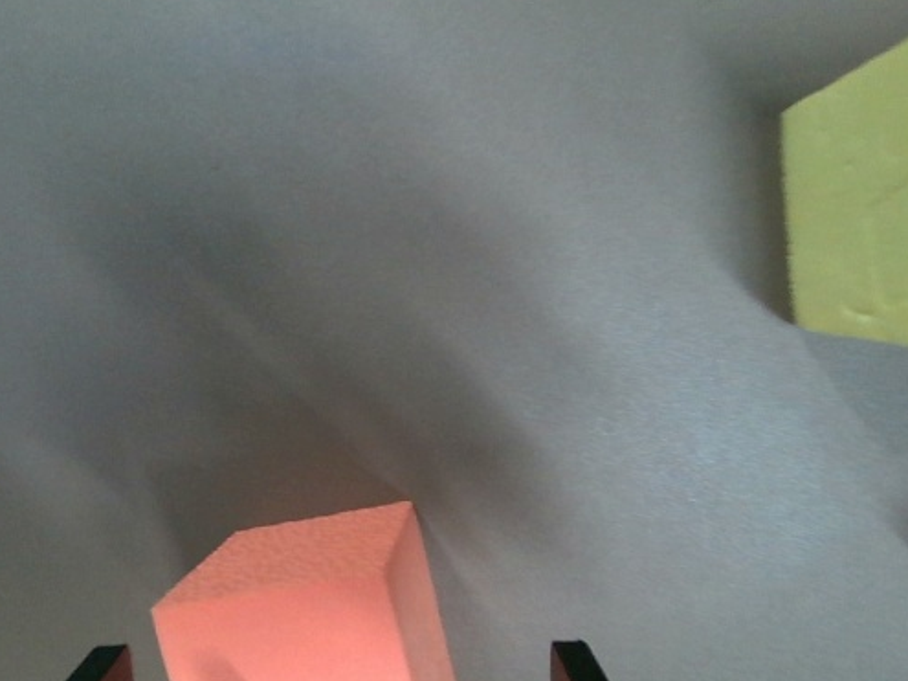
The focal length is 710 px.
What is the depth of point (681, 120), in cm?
19.3
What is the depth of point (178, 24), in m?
0.206
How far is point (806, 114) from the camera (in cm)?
17.4
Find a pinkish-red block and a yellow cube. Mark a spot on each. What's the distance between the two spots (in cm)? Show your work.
Pinkish-red block: pixel (303, 647), depth ≈ 16.1 cm
Yellow cube: pixel (877, 147), depth ≈ 14.6 cm
Difference in the image plane ≈ 16.3 cm
Depth difference = 16.1 − 14.6 = 1.5 cm
Distance = √(difference in the image plane² + depth difference²) = √(16.3² + 1.5²) = 16.4 cm
